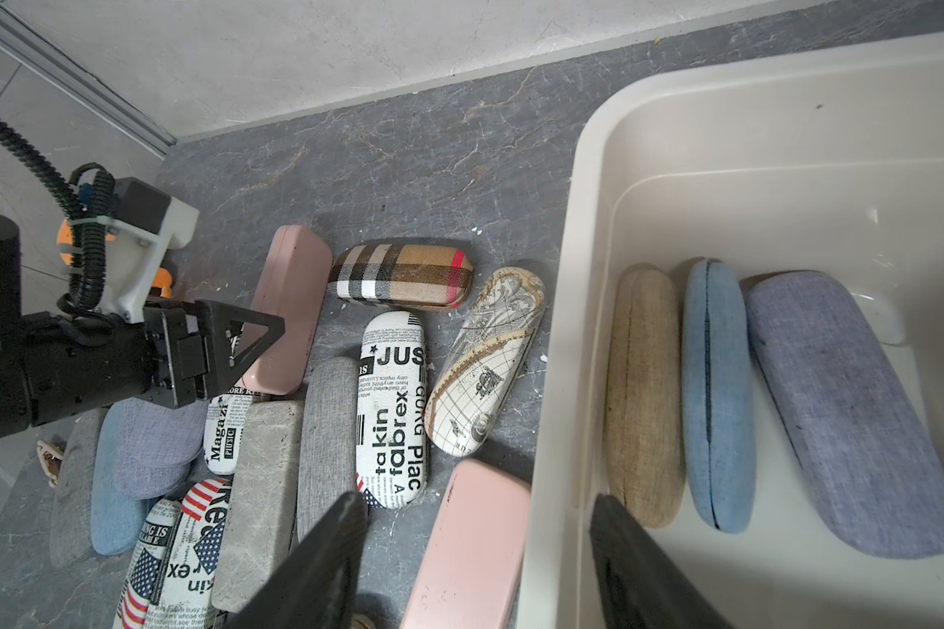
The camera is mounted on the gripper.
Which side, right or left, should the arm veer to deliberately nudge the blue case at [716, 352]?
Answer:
right
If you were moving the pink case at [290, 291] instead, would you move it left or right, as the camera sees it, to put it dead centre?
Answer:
right
